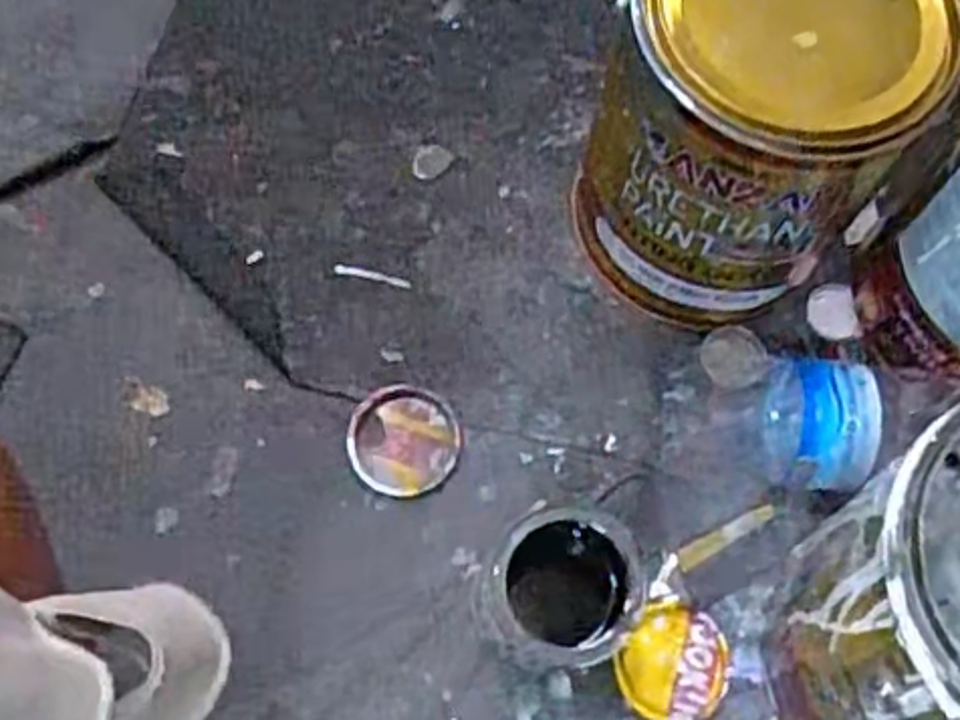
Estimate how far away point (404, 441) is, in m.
0.657
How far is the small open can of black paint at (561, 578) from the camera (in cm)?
58.3
